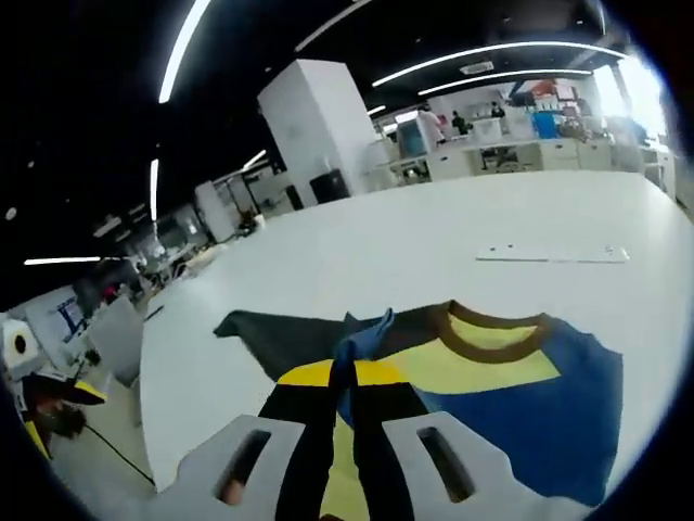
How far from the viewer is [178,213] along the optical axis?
20.179ft

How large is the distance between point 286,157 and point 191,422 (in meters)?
3.490

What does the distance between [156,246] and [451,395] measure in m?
8.039

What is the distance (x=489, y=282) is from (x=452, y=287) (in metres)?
0.055

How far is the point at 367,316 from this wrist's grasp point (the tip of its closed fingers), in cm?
19.3

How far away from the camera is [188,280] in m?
1.047

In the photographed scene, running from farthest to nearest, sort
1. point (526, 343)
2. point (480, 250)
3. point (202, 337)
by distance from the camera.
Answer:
point (202, 337) > point (480, 250) > point (526, 343)

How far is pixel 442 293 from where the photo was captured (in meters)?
0.294

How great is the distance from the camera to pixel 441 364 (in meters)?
0.197

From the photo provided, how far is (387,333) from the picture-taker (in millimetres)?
262

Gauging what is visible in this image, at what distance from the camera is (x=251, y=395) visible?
0.811ft

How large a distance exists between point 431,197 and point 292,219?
81.0 centimetres

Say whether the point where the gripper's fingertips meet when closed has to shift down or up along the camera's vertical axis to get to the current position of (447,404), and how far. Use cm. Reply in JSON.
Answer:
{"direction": "down", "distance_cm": 6.8}

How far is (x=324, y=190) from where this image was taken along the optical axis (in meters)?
2.666

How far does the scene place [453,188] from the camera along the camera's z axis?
69.5 cm

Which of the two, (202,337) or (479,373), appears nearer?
(479,373)

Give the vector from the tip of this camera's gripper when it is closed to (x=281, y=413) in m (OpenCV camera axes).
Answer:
(-0.032, -0.003, -0.063)

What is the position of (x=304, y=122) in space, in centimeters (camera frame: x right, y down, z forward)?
(-50.4, -184.4, 261.6)

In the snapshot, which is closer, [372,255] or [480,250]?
[480,250]

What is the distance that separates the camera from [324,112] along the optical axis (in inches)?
95.60

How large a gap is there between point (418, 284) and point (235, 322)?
340mm

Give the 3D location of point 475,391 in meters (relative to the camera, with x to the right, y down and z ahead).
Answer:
(0.117, 0.114, 0.153)

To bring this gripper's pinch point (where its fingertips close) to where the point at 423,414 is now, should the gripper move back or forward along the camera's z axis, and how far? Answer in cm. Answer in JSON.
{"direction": "back", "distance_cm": 6.2}

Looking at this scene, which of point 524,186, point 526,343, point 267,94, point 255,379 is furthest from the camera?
point 267,94

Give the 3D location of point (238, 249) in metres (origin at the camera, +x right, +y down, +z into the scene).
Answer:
(-0.570, -0.068, 1.167)

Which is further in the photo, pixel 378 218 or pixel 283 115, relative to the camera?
pixel 283 115

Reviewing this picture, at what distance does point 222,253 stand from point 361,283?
1163 mm
